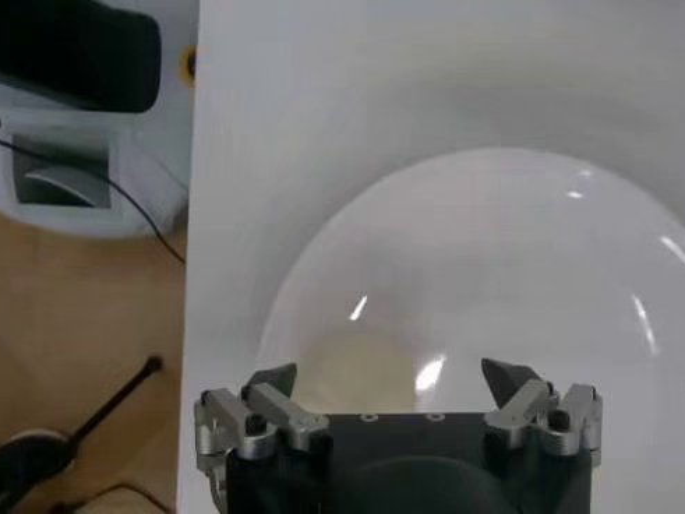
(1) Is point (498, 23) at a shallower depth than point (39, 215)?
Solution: yes
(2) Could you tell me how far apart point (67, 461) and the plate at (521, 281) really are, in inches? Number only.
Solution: 44.0
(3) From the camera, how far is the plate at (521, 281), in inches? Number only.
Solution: 11.7
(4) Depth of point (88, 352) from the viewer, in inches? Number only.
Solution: 41.4
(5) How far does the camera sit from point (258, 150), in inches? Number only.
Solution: 12.1
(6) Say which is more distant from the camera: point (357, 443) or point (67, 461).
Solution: point (67, 461)
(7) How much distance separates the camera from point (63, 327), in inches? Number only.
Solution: 41.4
